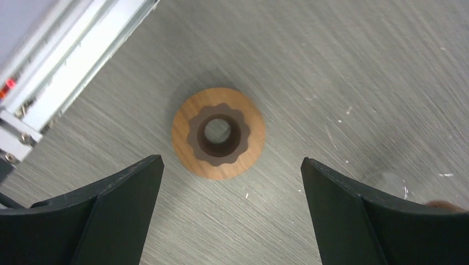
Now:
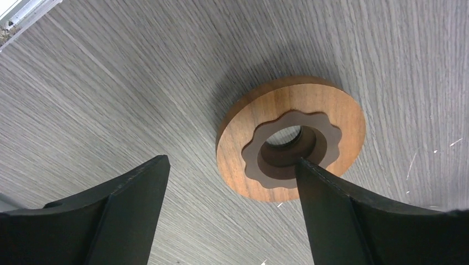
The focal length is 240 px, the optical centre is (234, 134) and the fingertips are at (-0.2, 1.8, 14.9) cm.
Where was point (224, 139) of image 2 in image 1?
[173, 134]
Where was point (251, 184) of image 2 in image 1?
[203, 164]
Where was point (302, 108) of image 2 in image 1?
[211, 104]
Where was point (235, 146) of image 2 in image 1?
[181, 137]
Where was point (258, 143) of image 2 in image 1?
[194, 131]
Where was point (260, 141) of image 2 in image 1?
[194, 130]
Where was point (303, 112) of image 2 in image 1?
[213, 106]
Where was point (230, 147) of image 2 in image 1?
[178, 138]
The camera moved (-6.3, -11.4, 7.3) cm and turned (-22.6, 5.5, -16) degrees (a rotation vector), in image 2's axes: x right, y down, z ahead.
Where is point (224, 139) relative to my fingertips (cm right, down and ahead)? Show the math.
Match in image 1: (173, 134)
Lens distortion: small
Without the rotation = (173, 134) rotated by (22.6, -5.5, 16) degrees = (157, 10)
Parallax in y = 10 - 139 = -129 px
Pixels from centre = 10 - 134 = -124 px
Depth = (focal length · move down - pixels from centre · move ahead) / parallax = (240 · (-11.4) - (-124) · 7.3) / (-129) = (-2736 - (-905.2)) / (-129) = -1830.8 / (-129) = 14.2 cm
Right of the camera = (x - centre x) · depth / focal length = (224 - 234) · 14.2 / 240 = -0.6 cm
Down from the camera = (y - centre y) · depth / focal length = (139 - 134) · 14.2 / 240 = 0.3 cm
From the fingertips = (right, down, depth) - fingertips = (-0.6, 0.3, 14.2) - (-0.2, 1.8, 14.9) = (-0.4, -1.5, -0.7) cm
Would closing now pinch that exact spot? maybe
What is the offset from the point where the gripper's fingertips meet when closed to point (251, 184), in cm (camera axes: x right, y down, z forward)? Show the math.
Match in image 1: (203, 164)
Lens distortion: small
Without the rotation = (203, 164) rotated by (22.6, -5.5, 16) degrees = (184, 55)
Parallax in y = 55 - 184 = -129 px
Pixels from centre = 55 - 134 = -79 px
Depth = (focal length · move down - pixels from centre · move ahead) / parallax = (240 · (-11.4) - (-79) · 7.3) / (-129) = (-2736 - (-576.7)) / (-129) = -2159.3 / (-129) = 16.7 cm
Right of the camera = (x - centre x) · depth / focal length = (251 - 234) · 16.7 / 240 = 1.2 cm
Down from the camera = (y - centre y) · depth / focal length = (184 - 134) · 16.7 / 240 = 3.5 cm
From the fingertips = (right, down, depth) - fingertips = (1.2, 3.5, 16.7) - (-0.2, 1.8, 14.9) = (1.4, 1.7, 1.8) cm
Would closing now pinch that exact spot? no
